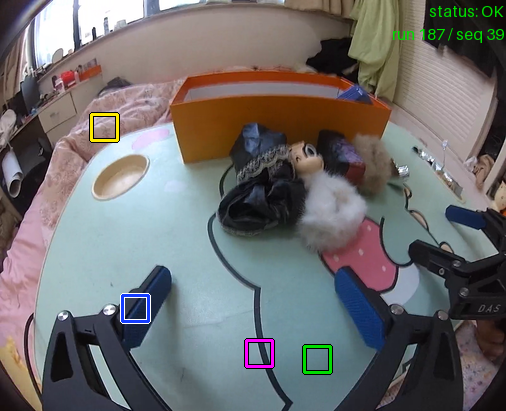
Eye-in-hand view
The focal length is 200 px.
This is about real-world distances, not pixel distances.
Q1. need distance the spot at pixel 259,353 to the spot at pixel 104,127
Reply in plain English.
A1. Measured in 3D, the distance from the spot at pixel 259,353 to the spot at pixel 104,127 is 0.571 m.

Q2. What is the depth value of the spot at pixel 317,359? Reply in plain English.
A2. The distance from the camera to the spot at pixel 317,359 comes out to 0.079 m.

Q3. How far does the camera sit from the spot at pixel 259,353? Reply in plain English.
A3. The distance from the camera to the spot at pixel 259,353 is 0.084 m.

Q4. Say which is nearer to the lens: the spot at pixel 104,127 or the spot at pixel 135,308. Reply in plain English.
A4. Weighing the spot at pixel 104,127 against the spot at pixel 135,308 for camera distance, the nearer is the spot at pixel 135,308.

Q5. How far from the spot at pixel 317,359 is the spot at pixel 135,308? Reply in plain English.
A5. A string stretched from the spot at pixel 135,308 to the spot at pixel 317,359 would measure 0.096 m.

